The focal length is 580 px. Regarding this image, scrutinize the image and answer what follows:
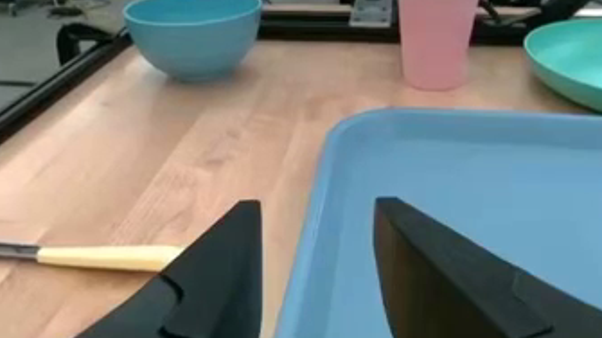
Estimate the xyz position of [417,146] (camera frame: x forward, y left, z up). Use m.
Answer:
(0.483, -0.094, 0.019)

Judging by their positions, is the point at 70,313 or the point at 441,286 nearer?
the point at 441,286

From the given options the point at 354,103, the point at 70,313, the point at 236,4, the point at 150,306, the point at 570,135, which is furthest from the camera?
the point at 236,4

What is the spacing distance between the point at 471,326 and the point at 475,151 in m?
0.420

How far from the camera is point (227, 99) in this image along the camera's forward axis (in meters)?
0.573

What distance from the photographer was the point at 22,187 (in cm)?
43.7

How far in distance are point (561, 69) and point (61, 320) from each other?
529 mm

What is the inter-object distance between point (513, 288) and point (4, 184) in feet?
1.468

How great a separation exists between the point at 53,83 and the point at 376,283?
0.413 meters

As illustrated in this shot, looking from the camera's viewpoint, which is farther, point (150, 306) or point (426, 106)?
point (426, 106)

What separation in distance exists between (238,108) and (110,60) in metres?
0.223

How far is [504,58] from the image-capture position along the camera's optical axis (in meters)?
0.658

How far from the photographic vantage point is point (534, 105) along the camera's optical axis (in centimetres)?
54.5

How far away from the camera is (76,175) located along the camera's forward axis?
1.483ft

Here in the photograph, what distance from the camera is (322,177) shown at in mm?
397

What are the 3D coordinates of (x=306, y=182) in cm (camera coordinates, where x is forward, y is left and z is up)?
(43.6, -0.3, -0.9)

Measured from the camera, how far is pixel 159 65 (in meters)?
0.593

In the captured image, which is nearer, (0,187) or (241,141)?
(0,187)

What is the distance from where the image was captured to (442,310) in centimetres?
7.9

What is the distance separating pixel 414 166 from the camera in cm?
45.4

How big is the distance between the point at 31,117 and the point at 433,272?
0.539 meters

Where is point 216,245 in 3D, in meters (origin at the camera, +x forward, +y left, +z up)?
(0.085, 0.012, -0.011)

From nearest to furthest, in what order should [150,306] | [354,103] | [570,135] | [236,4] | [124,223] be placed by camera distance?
[150,306], [124,223], [570,135], [354,103], [236,4]
